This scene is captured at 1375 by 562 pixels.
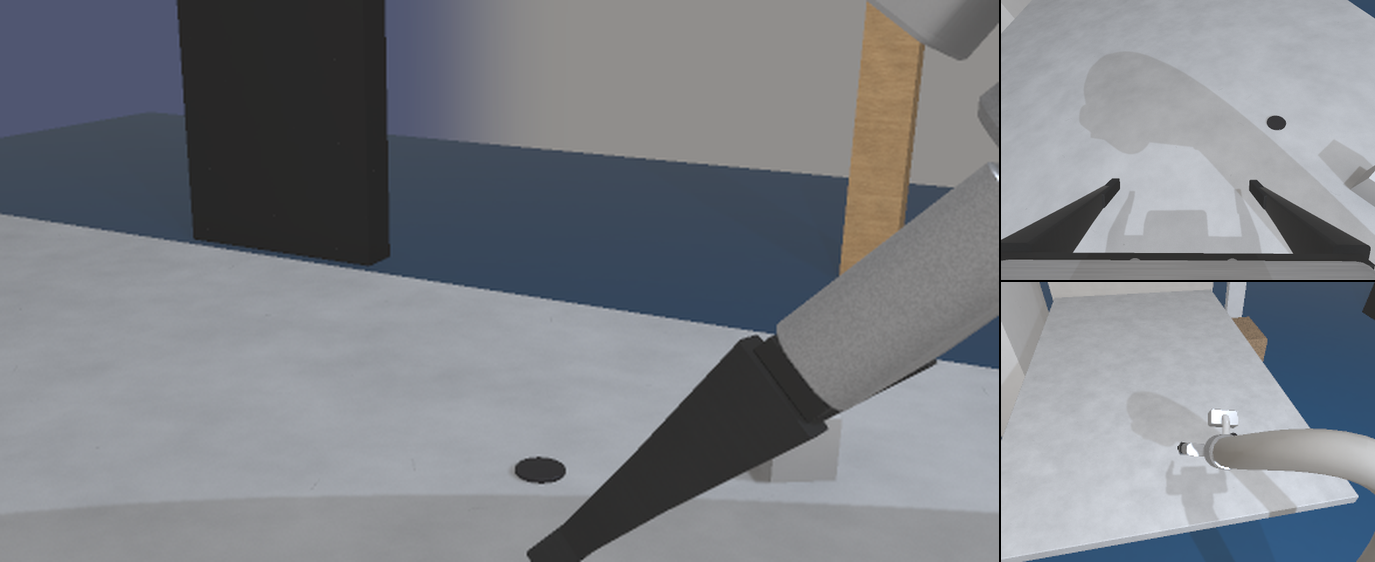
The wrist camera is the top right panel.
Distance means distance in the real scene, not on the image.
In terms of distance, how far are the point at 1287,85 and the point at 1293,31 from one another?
15.2 centimetres

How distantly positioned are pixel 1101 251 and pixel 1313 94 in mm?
327

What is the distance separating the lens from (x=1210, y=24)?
415mm

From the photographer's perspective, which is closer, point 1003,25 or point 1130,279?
point 1130,279

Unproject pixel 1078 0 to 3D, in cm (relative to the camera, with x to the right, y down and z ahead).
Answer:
(-37.6, -47.9, 64.8)

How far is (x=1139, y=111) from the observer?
0.300 meters

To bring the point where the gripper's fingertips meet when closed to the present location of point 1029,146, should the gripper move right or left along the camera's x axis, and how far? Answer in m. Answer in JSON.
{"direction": "left", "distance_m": 0.247}

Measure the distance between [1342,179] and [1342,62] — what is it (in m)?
0.200

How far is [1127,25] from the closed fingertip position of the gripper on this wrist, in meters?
0.483

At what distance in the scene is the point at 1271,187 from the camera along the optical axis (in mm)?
202

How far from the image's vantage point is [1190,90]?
0.308 m

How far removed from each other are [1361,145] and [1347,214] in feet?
0.279

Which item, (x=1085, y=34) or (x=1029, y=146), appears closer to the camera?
(x=1029, y=146)

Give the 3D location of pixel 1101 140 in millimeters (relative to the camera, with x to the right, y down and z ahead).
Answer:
(-128, 2, 278)

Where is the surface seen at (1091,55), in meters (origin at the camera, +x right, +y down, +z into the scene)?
(-0.216, -0.190, 0.423)

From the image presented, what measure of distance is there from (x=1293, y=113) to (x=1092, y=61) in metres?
0.407

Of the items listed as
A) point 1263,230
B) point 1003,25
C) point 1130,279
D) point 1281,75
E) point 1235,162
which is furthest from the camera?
point 1003,25

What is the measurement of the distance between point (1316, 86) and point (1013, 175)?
451mm

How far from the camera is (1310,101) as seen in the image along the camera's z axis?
0.256 m

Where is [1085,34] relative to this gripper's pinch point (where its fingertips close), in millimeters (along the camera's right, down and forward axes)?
(-265, -313, 330)

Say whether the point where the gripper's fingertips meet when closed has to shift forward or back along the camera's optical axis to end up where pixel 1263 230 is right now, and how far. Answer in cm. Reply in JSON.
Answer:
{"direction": "forward", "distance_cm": 2.2}

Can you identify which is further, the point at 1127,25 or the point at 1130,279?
the point at 1127,25

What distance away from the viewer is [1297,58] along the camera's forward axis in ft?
1.015

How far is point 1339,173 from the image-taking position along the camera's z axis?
19.9 cm

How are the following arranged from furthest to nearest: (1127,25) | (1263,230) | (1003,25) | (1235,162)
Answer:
(1003,25) → (1127,25) → (1235,162) → (1263,230)

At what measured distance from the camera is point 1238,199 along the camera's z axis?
201 mm

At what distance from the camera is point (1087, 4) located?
61.3 cm
